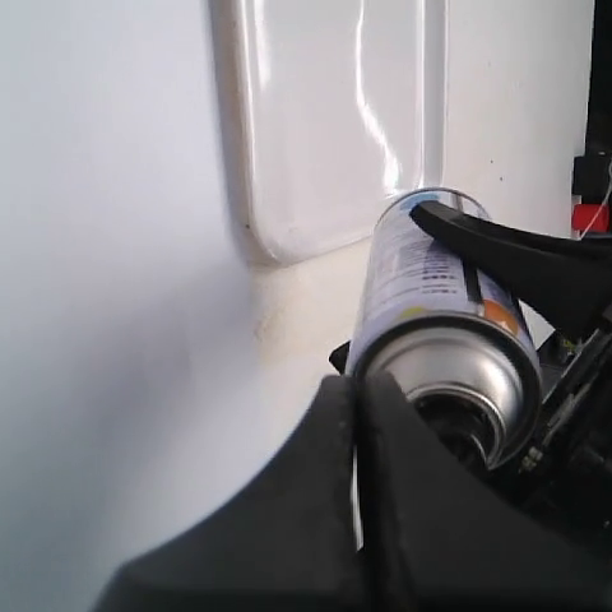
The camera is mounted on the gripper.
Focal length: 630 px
* **the pale bluish paper @ (78, 254) distance from lens:** 9.1 inches
* **the glossy white rimmed tray @ (330, 114) distance from fingertips:** 9.9 inches
* **the pale bluish paper @ (78, 254) side relative to gripper (left/right):** left
